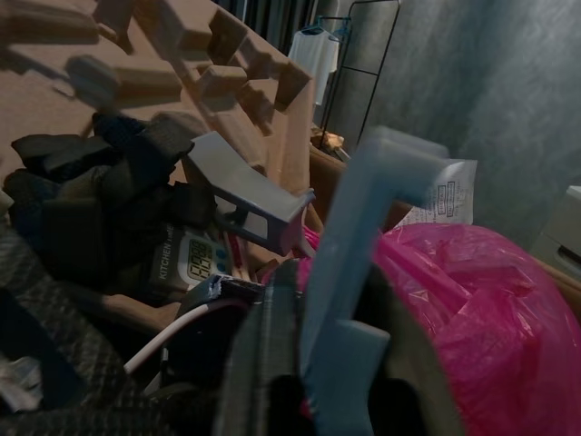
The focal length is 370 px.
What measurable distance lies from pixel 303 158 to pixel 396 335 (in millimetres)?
284

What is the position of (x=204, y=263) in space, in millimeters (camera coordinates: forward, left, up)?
(191, 45, -26)

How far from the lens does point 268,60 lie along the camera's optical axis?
401 mm

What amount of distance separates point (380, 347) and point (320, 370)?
0.43 inches

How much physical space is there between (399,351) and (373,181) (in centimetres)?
3.0

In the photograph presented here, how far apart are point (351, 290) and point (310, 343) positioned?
0.47 inches

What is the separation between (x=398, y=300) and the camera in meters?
0.07

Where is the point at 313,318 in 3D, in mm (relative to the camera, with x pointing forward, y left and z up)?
(68, -4, -19)

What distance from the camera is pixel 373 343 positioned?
0.206ft

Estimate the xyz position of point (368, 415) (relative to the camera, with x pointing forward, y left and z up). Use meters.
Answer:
(0.064, -0.014, -0.035)

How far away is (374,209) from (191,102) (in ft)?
0.95

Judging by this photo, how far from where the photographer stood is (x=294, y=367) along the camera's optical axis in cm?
6.4

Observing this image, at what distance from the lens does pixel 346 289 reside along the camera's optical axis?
6.3 cm

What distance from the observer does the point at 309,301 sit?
7.4 centimetres

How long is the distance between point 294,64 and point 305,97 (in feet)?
0.14

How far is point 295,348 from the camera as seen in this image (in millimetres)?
67

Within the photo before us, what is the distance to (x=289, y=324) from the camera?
72mm

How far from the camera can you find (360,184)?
0.216 feet
